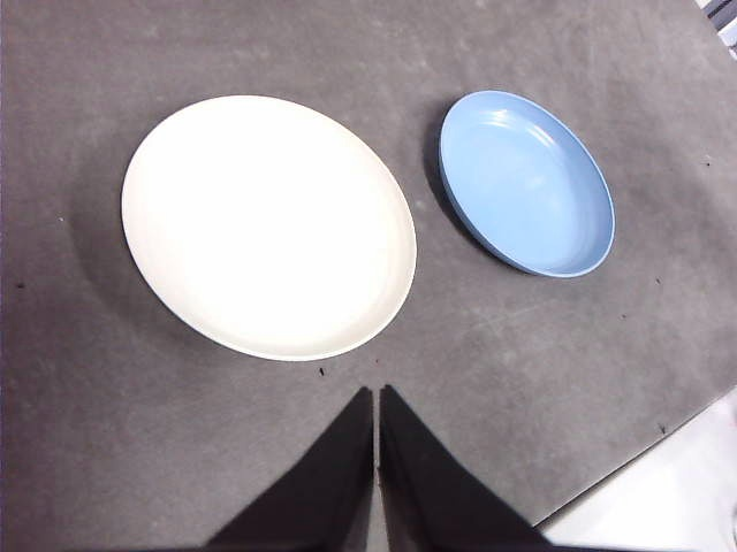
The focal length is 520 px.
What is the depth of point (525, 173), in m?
0.523
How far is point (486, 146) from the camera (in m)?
0.511
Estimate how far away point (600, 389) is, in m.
0.456
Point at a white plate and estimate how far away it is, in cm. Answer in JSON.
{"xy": [267, 225], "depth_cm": 37.1}
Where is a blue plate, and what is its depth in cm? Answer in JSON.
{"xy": [526, 183], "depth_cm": 51.8}
